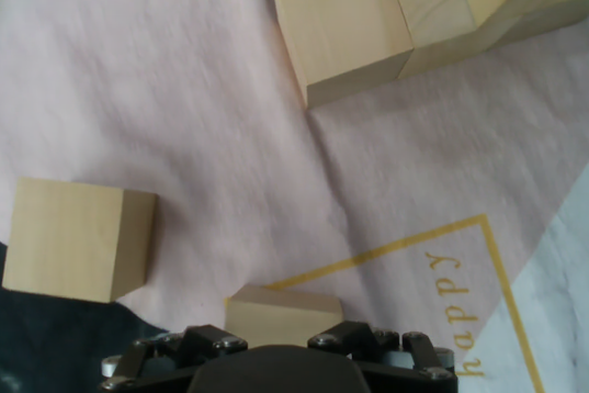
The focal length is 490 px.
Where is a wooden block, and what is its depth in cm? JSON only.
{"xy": [81, 223], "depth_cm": 26.2}
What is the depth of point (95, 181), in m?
0.321
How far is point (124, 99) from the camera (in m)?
0.323
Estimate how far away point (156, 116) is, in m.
0.321
